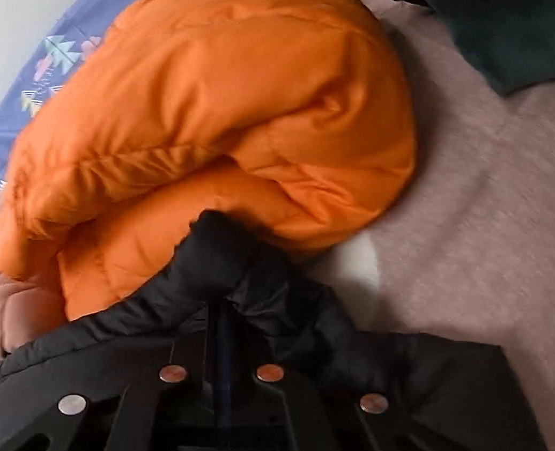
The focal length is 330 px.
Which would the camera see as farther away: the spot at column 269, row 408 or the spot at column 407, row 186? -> That's the spot at column 407, row 186.
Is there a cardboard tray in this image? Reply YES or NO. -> NO
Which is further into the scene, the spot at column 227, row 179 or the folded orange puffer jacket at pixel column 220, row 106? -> I'd go with the spot at column 227, row 179.
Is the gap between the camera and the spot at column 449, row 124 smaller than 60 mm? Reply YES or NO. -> NO
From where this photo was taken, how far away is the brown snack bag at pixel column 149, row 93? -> I don't see the brown snack bag anywhere in the frame.
